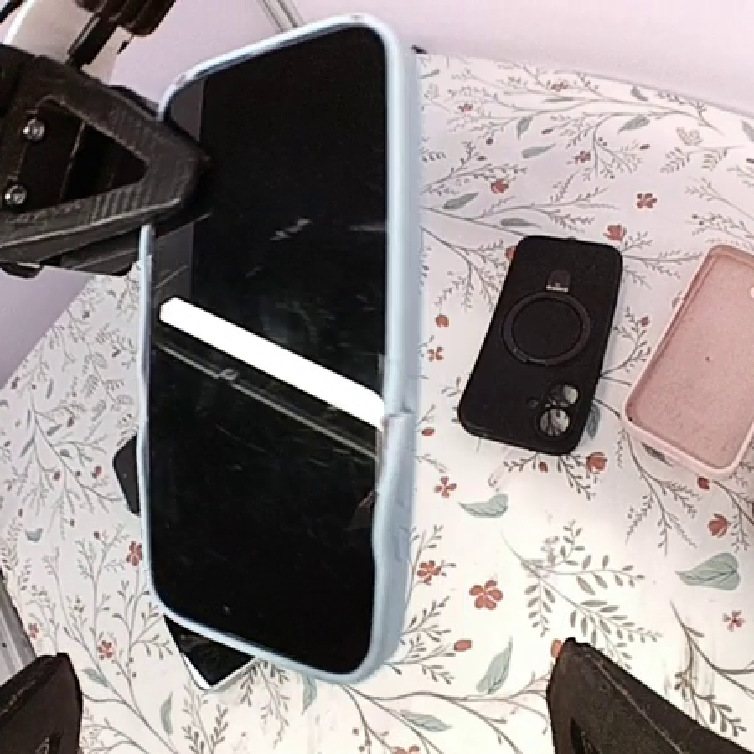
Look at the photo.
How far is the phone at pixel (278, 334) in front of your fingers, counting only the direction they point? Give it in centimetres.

5.2 cm

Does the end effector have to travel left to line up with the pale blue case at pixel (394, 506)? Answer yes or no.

no

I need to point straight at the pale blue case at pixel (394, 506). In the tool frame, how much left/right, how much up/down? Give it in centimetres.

right: 1.6 cm / up: 2.3 cm

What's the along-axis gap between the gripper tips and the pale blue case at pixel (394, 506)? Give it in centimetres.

2.6 cm

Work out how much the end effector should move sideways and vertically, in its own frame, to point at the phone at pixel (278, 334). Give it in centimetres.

left: 0.7 cm / up: 4.8 cm

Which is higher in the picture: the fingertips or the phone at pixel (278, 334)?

the phone at pixel (278, 334)

